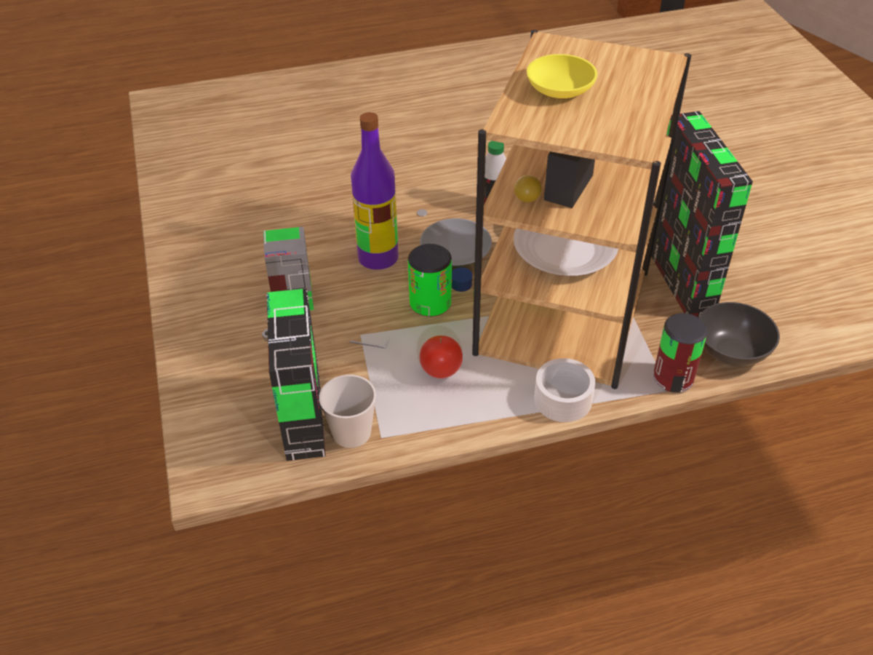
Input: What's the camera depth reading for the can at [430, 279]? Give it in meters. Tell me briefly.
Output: The can at [430, 279] sits about 1.61 m away.
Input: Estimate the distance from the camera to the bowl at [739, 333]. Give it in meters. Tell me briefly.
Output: Close to 1.63 m.
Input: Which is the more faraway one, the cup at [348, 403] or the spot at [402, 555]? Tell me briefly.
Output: The spot at [402, 555], it's more distant.
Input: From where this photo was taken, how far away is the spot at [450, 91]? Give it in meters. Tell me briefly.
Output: Around 2.18 m.
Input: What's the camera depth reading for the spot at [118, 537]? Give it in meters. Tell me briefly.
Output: The camera is 2.44 m from the spot at [118, 537].
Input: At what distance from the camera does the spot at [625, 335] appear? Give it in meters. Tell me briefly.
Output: 1.46 m or so.
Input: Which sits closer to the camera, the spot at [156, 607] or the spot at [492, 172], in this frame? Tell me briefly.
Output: The spot at [492, 172].
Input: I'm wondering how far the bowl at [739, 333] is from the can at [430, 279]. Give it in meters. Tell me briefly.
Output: approx 0.53 m
